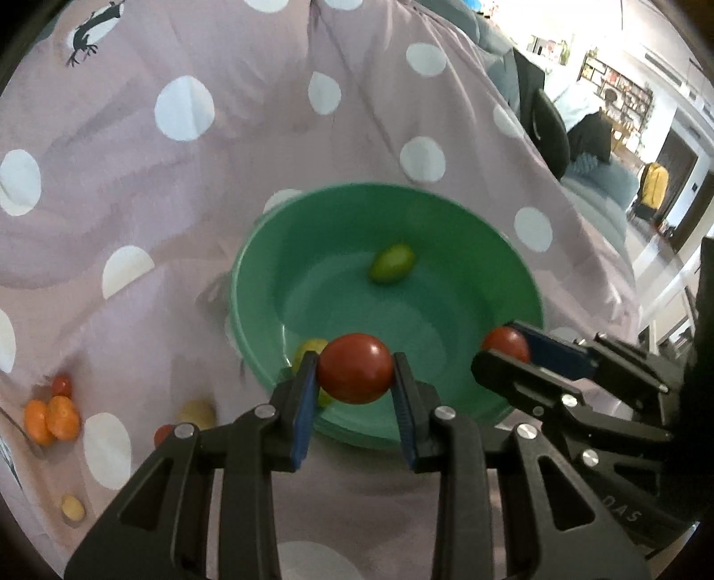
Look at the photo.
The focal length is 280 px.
Prompt: Is the gap between the camera and the spot at column 315, row 344 smaller than 10 inches?
Response: yes

Prompt: How far into the scene is the spot at column 337, row 124, counting from the camera? [inches]
Response: Around 13.1 inches.

Prompt: What is the direct line distance between the spot at column 315, row 344 and the spot at column 403, row 220? [inches]
Response: Looks like 5.4 inches.

Prompt: What's the distance between the spot at column 126, row 268 and the spot at column 315, row 73? [inches]
Response: About 13.0 inches.

Prompt: What's the camera depth reading for the spot at column 403, row 220? [inches]
Response: Estimated at 9.5 inches.

Prompt: which one is more distant the spot at column 126, row 268 or the spot at column 193, row 223
Response: the spot at column 193, row 223

Prompt: Is the camera more than 6 inches away from the spot at column 539, row 280?
Response: yes

